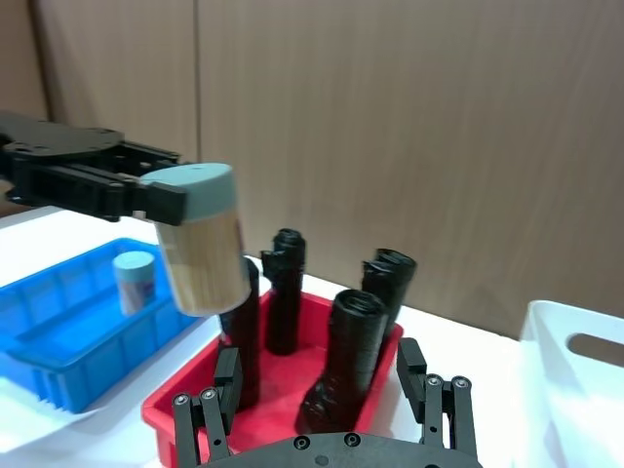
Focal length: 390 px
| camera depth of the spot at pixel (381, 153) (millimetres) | 562 |
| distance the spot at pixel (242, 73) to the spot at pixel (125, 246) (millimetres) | 329 |
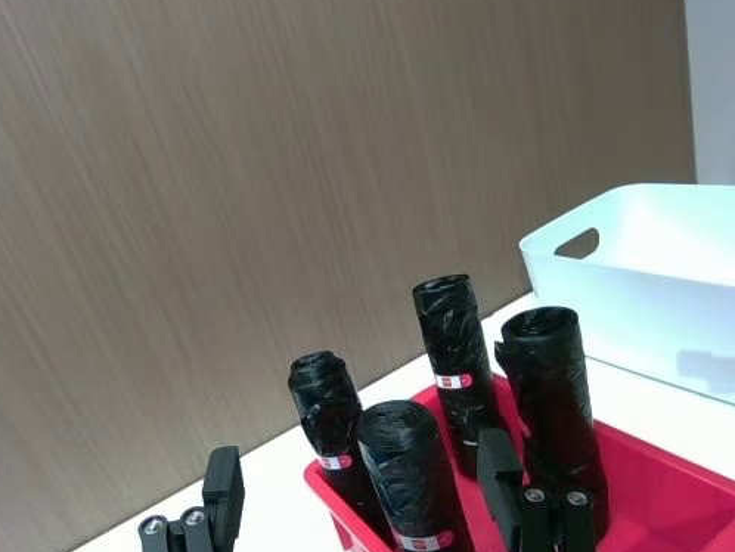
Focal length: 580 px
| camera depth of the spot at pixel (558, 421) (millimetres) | 366 |
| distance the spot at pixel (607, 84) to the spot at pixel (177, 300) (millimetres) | 589 |
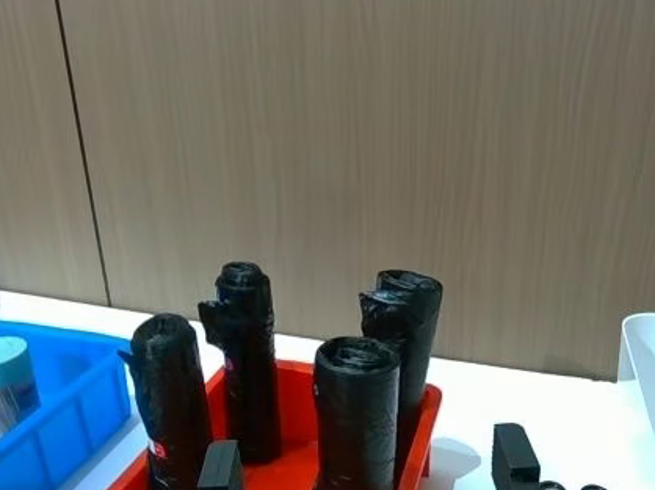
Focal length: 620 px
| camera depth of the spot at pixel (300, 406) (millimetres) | 502 |
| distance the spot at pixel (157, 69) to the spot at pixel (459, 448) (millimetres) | 469 |
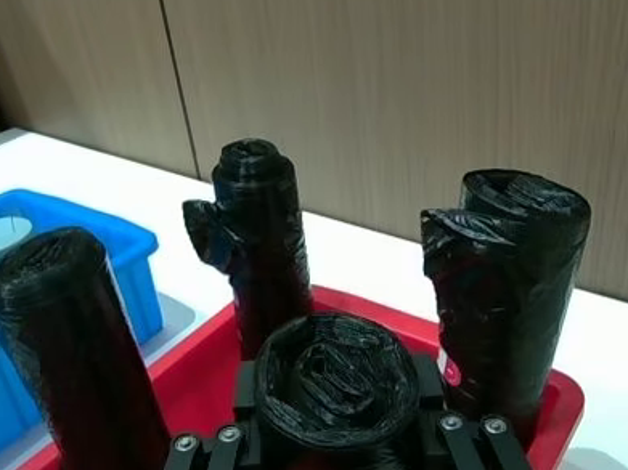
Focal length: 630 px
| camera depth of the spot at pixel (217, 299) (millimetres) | 474 |
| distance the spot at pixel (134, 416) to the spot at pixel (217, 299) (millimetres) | 236 |
